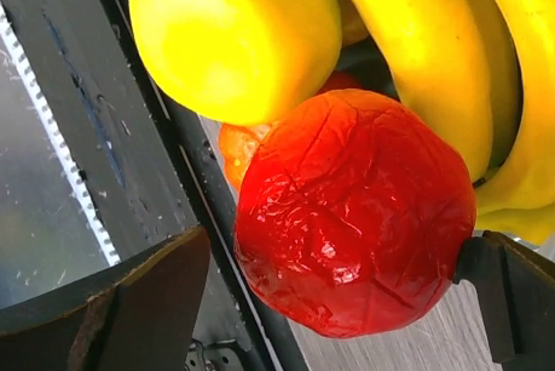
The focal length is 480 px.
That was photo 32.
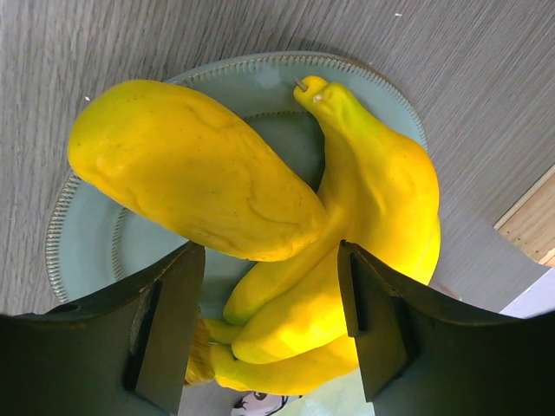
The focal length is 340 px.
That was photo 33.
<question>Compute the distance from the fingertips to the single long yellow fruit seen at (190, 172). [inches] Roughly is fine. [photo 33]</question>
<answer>Around 2 inches to the single long yellow fruit seen at (190, 172).</answer>
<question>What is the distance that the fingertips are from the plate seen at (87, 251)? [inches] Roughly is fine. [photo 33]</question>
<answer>Distance is 3 inches.</answer>
